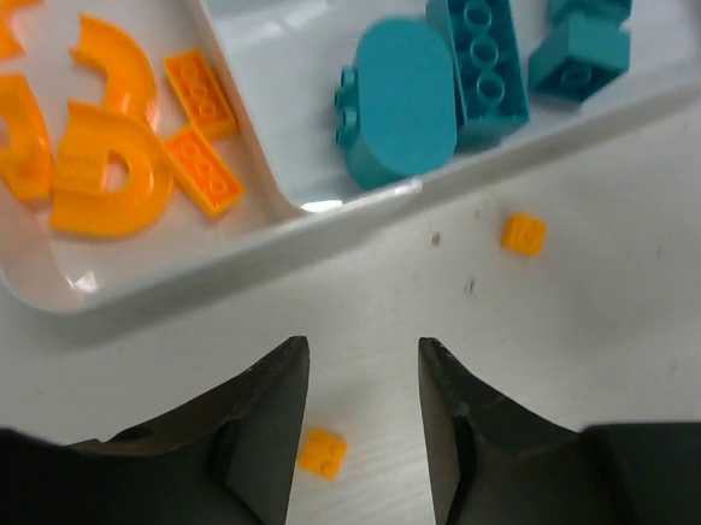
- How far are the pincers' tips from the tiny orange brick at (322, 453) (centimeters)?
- about 6.6 centimeters
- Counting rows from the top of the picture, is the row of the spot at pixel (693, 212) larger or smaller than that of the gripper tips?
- smaller
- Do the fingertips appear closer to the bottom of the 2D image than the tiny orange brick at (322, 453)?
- no
